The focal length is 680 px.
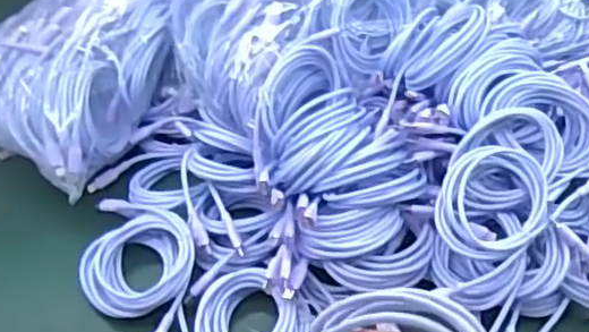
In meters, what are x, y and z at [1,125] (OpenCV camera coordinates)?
(-0.243, -0.036, 0.592)

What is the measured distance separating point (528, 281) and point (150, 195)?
12.32 inches

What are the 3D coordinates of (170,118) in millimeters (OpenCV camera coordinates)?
(-110, -44, 622)

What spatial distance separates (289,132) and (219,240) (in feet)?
0.34

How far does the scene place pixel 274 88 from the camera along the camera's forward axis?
1.739ft

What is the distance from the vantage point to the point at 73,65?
574mm

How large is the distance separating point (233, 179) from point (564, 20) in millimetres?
339

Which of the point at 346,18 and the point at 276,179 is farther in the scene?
the point at 346,18

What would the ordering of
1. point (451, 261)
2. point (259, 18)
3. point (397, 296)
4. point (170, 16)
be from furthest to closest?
1. point (170, 16)
2. point (259, 18)
3. point (451, 261)
4. point (397, 296)

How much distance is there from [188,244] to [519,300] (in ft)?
0.81

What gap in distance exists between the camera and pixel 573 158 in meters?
0.51

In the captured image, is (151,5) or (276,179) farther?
(151,5)

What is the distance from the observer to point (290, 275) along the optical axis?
494mm

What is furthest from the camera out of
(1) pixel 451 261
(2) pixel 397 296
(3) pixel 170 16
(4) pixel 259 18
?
(3) pixel 170 16

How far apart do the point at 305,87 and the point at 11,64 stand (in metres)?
0.25

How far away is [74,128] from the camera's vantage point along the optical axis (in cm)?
55.8

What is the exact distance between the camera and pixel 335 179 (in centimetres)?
51.4

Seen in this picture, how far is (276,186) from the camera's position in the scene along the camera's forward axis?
533 mm

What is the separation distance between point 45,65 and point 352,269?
1.021 ft

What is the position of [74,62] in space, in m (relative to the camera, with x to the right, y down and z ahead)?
(-0.181, -0.086, 0.576)

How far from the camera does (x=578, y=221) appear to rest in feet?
1.69

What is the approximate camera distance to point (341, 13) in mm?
589

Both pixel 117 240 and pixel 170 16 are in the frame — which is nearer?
pixel 117 240
